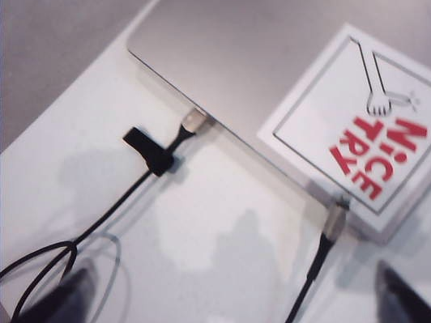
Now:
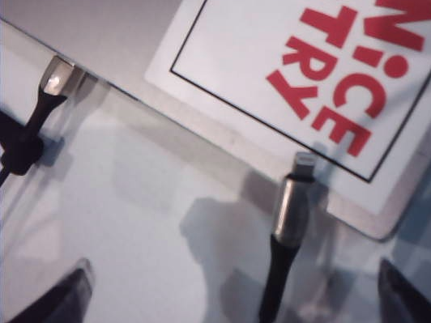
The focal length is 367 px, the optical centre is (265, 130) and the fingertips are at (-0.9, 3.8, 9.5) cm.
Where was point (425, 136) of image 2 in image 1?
[410, 196]
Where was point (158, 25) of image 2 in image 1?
[269, 107]
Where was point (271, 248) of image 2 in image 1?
[320, 240]
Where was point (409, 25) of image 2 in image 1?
[410, 137]
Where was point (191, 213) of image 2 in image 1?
[266, 218]
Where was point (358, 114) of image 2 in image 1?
[377, 178]
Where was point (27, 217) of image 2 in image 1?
[152, 202]
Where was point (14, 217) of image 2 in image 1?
[141, 201]
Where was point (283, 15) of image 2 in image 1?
[343, 117]
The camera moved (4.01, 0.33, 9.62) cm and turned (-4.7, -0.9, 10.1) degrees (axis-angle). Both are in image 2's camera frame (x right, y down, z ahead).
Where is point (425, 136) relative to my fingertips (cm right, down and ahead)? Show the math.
Same point in image 1: (410, 196)
Lens distortion: small
Corrected for the turn = (410, 196) rotated by (4.7, 0.9, -10.1) degrees = (422, 139)
Parallax in x = 422 - 425 = -3 px, too small to triangulate
Depth by eye ≈ 10.1 cm
Right of the camera = (x - centre x) × depth / focal length = (425 - 265) × 10.1 / 367 = 4.4 cm
Down from the camera = (y - centre y) × depth / focal length = (136 - 130) × 10.1 / 367 = 0.2 cm
Offset = (right, down, depth) - fingertips = (4.4, 0.2, 10.1) - (-0.9, 3.8, 9.5) = (5.3, -3.6, 0.6) cm
Is that point where the fingertips would close? no
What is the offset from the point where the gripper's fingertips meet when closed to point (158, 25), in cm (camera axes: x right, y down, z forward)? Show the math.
Same point in image 1: (269, 107)
Lens distortion: small
Corrected for the turn = (269, 107) rotated by (4.7, 0.9, -10.1) degrees = (268, 76)
Parallax in x = 268 - 158 = 110 px
Pixels from centre = 268 - 265 = 3 px
Depth = (focal length × move right - pixels from centre × move ahead) / parallax = (367 × 4.01 - 3 × 9.62) / 110 = (1471.67 - 28.86) / 110 = 1442.81 / 110 = 13.1 cm
Right of the camera = (x - centre x) × depth / focal length = (158 - 265) × 13.1 / 367 = -3.8 cm
Down from the camera = (y - centre y) × depth / focal length = (25 - 130) × 13.1 / 367 = -3.7 cm
Offset = (right, down, depth) - fingertips = (-3.8, -3.7, 13.1) - (-0.9, 3.8, 9.5) = (-2.9, -7.5, 3.6) cm
Is that point where the fingertips would close? no
